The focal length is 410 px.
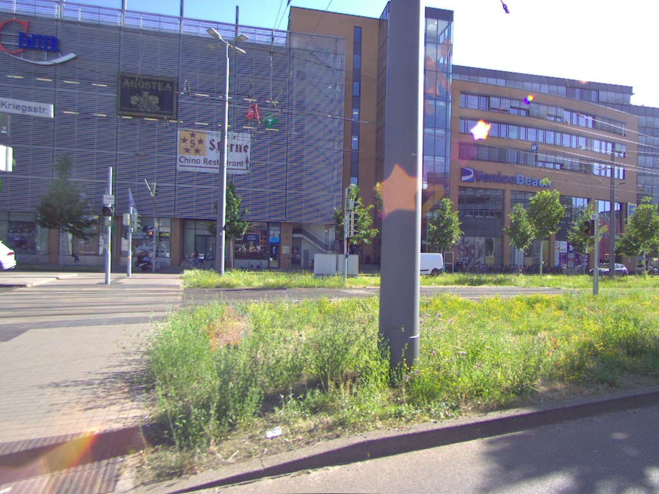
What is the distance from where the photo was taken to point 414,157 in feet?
14.6

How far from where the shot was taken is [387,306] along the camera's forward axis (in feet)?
14.6

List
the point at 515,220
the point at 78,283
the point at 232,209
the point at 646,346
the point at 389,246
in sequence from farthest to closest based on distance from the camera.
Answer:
1. the point at 515,220
2. the point at 232,209
3. the point at 78,283
4. the point at 646,346
5. the point at 389,246

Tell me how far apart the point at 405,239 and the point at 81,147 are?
139 ft

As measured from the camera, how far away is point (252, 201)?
134ft

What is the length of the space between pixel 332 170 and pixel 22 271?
32541 millimetres

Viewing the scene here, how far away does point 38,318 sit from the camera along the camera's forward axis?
7.41 metres

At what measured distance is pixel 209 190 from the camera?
4004 cm

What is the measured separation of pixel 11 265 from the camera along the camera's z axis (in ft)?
64.8

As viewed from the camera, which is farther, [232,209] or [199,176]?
[199,176]

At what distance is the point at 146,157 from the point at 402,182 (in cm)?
3989

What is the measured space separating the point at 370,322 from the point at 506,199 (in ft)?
167

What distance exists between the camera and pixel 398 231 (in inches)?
173

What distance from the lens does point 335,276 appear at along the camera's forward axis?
18866mm

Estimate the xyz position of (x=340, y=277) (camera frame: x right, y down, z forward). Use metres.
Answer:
(0.51, 1.37, 18.70)

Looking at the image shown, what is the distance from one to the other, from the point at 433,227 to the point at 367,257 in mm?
12246

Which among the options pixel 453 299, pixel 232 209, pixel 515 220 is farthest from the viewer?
pixel 515 220

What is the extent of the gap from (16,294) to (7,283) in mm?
3428

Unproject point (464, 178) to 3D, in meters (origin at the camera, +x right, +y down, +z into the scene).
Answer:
(17.21, -8.37, 51.54)

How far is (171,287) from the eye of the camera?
1504 centimetres

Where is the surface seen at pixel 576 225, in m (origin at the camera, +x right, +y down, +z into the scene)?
(28.47, -2.38, 46.57)

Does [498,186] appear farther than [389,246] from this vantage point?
Yes
